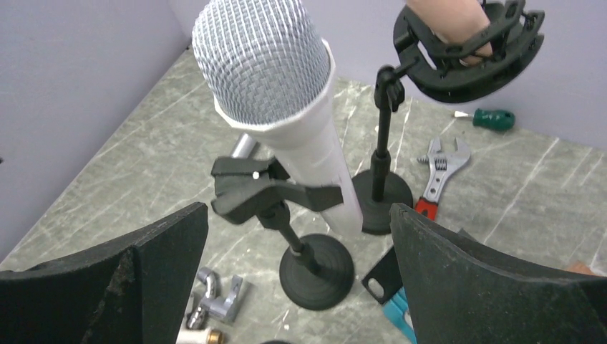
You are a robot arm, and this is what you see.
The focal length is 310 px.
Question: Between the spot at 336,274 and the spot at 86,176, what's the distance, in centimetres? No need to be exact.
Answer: ~53 cm.

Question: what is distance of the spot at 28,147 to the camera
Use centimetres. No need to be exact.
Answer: ~56 cm.

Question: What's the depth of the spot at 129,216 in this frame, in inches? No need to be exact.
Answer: ~22 in.

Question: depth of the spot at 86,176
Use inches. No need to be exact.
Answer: ~24 in.

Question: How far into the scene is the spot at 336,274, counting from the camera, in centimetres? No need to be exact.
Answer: ~44 cm.

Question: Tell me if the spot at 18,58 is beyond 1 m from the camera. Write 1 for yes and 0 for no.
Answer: 0

